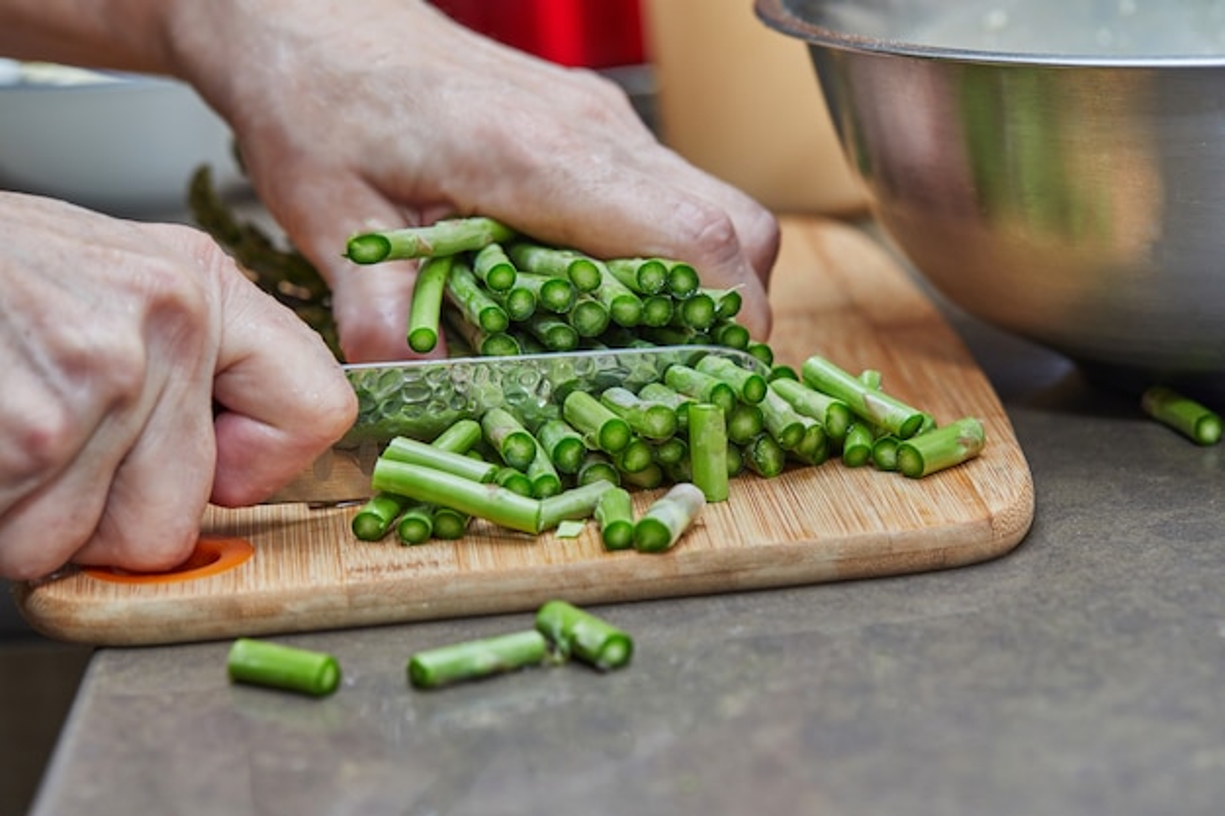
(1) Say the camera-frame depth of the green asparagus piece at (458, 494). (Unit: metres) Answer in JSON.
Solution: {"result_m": 0.939}
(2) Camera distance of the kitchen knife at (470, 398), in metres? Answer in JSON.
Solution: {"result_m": 0.998}
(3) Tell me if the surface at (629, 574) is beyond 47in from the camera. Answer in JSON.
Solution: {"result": false}
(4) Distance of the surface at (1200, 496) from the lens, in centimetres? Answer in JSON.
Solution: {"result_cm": 98.7}
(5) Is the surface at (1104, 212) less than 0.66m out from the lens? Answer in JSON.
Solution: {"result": false}
